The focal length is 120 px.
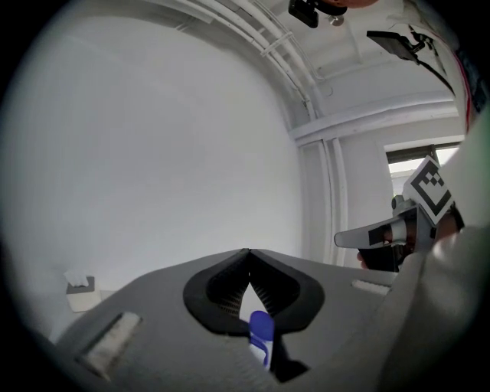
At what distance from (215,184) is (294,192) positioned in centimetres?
91.4

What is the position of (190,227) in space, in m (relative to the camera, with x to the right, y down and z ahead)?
(-0.246, 0.157, 0.464)

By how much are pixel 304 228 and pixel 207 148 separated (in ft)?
4.558

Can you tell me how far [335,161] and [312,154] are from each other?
38.9cm

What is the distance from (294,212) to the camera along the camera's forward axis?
45.52 inches

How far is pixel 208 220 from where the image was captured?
20.74 inches

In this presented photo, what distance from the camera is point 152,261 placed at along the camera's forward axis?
1.110 ft

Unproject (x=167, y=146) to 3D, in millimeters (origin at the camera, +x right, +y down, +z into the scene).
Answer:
(-341, -198, 427)

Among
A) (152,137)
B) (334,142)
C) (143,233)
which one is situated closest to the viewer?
(143,233)

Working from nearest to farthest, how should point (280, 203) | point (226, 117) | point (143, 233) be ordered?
1. point (143, 233)
2. point (226, 117)
3. point (280, 203)

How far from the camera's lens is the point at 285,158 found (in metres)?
1.145

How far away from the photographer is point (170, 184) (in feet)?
1.400

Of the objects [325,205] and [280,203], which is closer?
[280,203]

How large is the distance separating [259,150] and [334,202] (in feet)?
3.386

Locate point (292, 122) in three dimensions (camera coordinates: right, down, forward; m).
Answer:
(0.675, -1.010, 1.471)

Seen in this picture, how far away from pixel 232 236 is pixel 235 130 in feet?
2.185

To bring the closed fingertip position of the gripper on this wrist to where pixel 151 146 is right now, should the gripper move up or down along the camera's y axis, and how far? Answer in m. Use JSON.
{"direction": "up", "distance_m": 0.241}

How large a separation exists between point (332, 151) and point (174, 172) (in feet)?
5.287

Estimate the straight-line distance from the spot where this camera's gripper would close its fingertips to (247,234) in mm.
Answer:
602

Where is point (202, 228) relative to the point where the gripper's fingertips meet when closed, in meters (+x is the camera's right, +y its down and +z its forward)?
(-0.211, 0.116, 0.391)

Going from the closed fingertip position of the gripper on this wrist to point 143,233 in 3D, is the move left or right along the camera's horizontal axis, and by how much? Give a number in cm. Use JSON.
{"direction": "left", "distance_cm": 39.5}

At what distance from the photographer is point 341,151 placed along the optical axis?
1.118m

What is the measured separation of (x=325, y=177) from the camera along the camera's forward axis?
47.64 inches

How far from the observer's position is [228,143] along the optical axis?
656 mm

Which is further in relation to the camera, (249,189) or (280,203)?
(280,203)

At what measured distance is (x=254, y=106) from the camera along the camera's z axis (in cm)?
88.9

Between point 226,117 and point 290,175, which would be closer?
point 226,117
